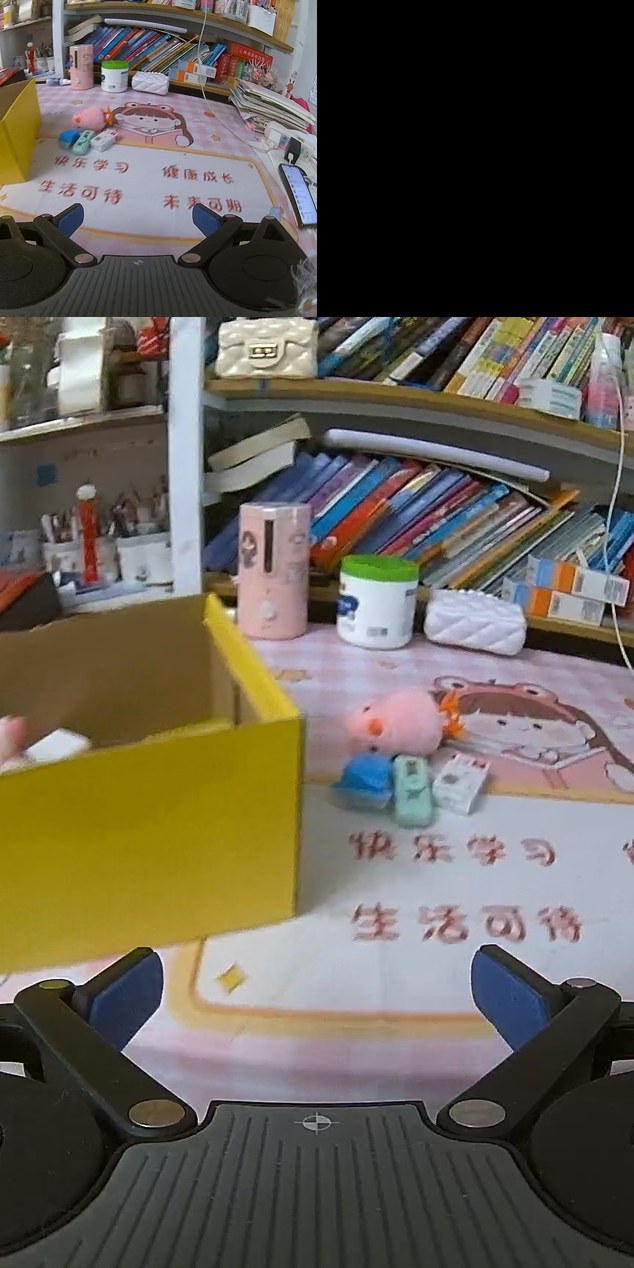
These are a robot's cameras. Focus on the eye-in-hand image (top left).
The pink plush toy near (89, 118) — real length, in inches?
I make the pink plush toy near (89, 118) about 3.4 inches.
Work out how far the white packet near (105, 140) is from the green-lidded tub near (114, 77). Report lengths in inches.
Close to 12.0 inches.
Out of the pink plush toy near (89, 118) and the white quilted pouch near (150, 83), which is closer in?
The pink plush toy is nearer.
